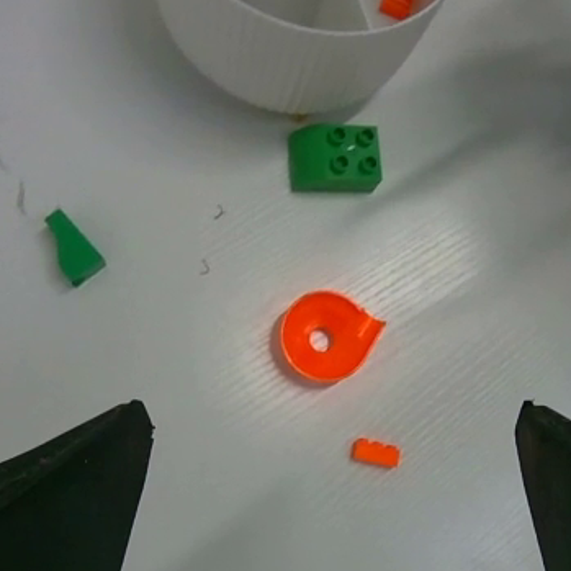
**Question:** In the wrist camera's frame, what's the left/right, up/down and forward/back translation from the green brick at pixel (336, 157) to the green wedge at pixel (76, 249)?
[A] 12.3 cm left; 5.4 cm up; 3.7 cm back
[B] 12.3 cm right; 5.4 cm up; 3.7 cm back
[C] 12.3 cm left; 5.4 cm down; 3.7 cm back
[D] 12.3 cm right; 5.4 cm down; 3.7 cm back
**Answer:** C

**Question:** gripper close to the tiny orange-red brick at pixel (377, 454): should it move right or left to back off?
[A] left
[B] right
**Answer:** A

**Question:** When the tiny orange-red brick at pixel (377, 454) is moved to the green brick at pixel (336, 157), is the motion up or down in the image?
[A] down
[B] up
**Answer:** B

